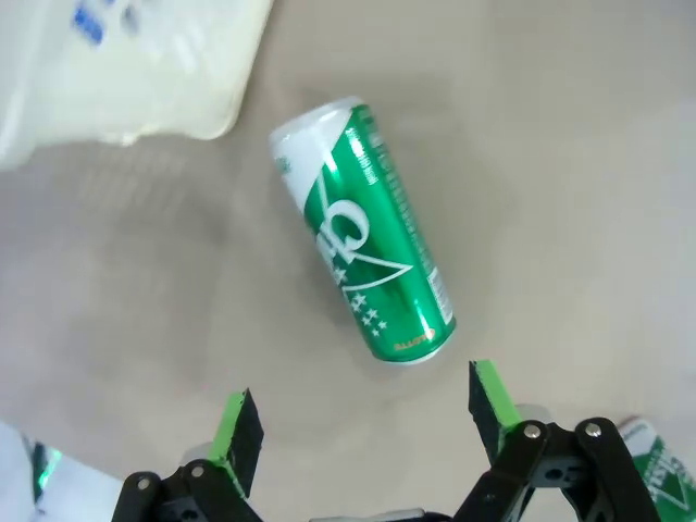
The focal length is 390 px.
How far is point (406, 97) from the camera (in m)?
0.20
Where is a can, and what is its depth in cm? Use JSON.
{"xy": [332, 157], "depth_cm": 16.7}
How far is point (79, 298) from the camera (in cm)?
21.7
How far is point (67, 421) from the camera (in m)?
0.24
